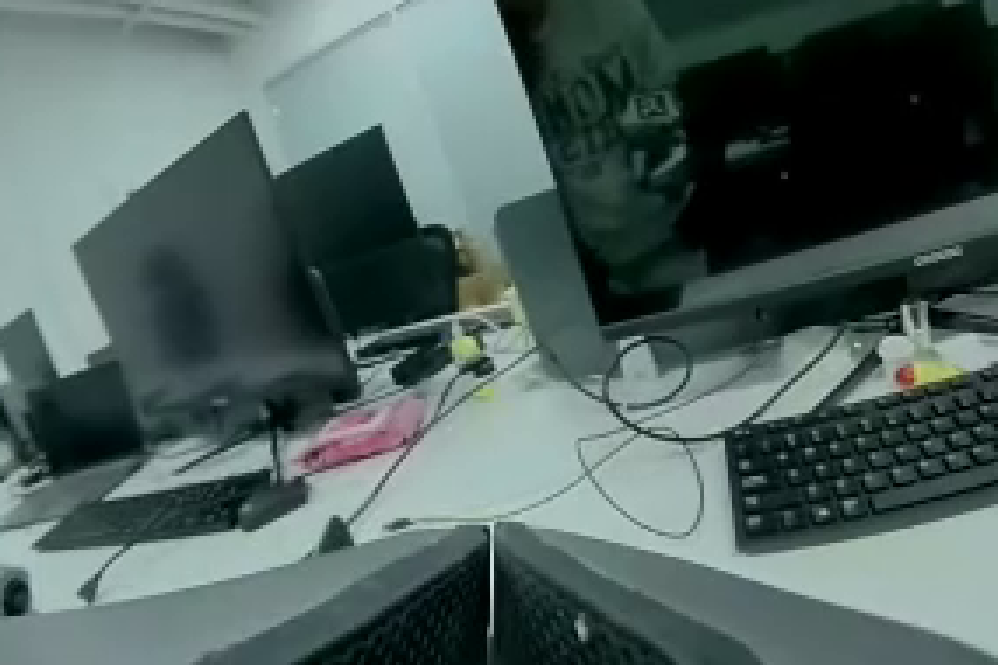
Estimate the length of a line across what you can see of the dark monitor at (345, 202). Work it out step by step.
True size: about 21.2 cm
Edges: (325, 151), (365, 252)
Size in pixels = sqrt((365 - 325)^2 + (252 - 151)^2) = 109 px
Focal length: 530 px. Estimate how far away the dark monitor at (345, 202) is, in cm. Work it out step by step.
Distance = focal length * true size / size in pixels = 530 * 21.2 / 109 = 103.1 cm
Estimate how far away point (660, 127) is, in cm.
41.6
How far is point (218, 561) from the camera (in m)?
0.49
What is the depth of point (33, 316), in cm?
151.0
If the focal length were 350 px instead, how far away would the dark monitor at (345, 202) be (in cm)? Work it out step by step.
Distance = focal length * true size / size in pixels = 350 * 21.2 / 109 = 68.1 cm
